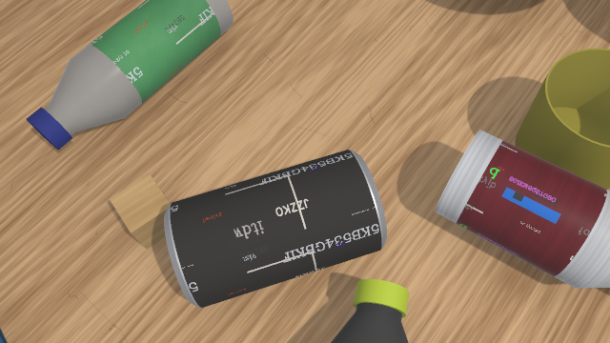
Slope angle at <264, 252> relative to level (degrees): 45
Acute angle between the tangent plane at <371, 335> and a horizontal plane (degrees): 28
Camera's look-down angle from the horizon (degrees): 61
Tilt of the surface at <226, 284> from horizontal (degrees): 67
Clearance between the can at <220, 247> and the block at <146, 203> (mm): 6
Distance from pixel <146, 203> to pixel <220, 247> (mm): 80
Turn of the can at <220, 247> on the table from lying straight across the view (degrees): 17
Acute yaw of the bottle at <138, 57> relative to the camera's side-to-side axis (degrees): 50
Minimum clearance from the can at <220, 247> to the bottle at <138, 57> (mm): 100
